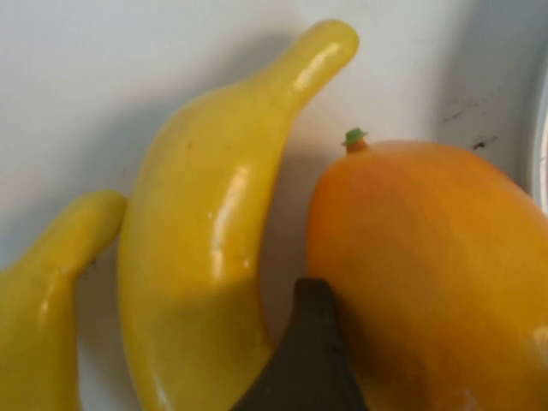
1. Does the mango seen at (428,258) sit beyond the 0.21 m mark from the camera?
No
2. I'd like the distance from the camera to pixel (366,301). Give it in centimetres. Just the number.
9.8
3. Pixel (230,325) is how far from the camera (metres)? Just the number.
0.110
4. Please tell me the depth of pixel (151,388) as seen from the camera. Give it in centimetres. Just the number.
10.8
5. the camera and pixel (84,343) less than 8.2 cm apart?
No
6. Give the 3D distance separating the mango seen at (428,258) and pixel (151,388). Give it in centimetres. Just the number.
6.2
